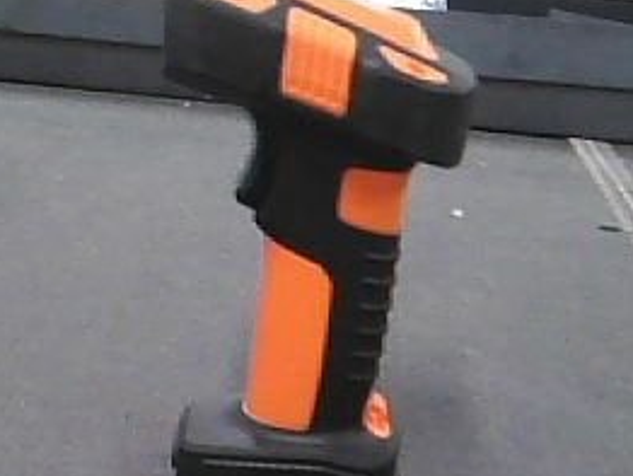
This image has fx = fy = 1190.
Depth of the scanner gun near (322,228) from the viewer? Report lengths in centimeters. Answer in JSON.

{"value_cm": 38.1}

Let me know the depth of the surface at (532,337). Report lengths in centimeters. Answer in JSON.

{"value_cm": 56.7}

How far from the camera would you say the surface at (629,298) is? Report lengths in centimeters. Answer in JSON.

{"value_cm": 62.7}

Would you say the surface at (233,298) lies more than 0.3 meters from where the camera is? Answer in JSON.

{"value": true}

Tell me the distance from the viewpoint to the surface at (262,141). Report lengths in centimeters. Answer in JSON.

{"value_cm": 37.6}

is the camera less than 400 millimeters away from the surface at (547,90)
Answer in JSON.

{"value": false}

